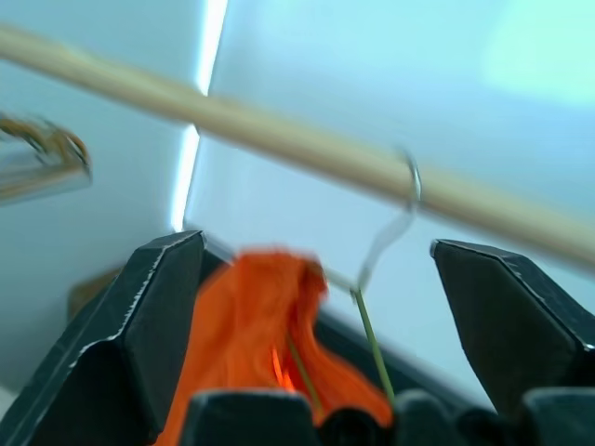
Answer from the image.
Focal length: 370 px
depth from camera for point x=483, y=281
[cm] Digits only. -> 8.1
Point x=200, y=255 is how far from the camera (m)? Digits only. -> 0.106
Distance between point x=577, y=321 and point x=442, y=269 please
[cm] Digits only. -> 4.0
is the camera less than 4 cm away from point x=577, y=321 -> no
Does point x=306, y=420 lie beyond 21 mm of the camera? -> yes
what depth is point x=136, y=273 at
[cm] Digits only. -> 7.1
